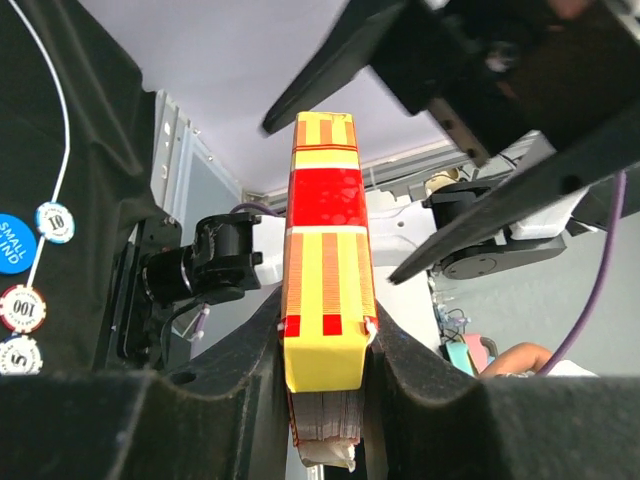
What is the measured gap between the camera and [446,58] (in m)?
0.201

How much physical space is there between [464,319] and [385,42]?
244.8 cm

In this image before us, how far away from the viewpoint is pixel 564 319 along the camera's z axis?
7.841ft

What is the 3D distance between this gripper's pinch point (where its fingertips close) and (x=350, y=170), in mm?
46

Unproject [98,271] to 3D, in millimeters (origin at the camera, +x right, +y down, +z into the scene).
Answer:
(-225, 32, 443)

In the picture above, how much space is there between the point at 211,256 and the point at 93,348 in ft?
0.457

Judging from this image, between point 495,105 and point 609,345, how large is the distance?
8.210ft

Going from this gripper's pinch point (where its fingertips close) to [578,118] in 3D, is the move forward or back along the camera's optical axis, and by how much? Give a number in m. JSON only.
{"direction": "forward", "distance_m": 0.027}

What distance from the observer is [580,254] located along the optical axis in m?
2.481

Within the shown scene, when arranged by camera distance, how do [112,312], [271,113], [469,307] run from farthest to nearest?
[469,307], [112,312], [271,113]

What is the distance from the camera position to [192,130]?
2.306 feet

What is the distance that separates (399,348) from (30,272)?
0.389 m

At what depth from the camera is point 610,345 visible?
7.153 feet

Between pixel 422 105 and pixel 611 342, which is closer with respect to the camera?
pixel 422 105

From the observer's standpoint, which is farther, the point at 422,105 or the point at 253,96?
the point at 253,96

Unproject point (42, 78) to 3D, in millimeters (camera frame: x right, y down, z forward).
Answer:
(-281, -164, 443)

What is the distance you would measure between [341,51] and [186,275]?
351 mm

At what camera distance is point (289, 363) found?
93mm

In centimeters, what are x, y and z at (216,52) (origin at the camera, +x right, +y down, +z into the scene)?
(-14.0, -25.5, 59.3)

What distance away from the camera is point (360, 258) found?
0.103 metres

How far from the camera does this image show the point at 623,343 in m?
2.166

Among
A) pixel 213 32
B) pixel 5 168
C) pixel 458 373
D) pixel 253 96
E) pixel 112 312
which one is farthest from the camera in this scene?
pixel 253 96

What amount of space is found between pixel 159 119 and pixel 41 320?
350 mm

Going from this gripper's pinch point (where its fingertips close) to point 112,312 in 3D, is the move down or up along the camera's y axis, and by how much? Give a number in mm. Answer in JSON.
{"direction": "down", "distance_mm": 57}

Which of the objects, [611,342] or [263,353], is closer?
[263,353]

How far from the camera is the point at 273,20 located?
0.558 meters

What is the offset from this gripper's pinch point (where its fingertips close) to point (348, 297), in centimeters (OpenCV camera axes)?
(0.4, -0.6, -5.4)
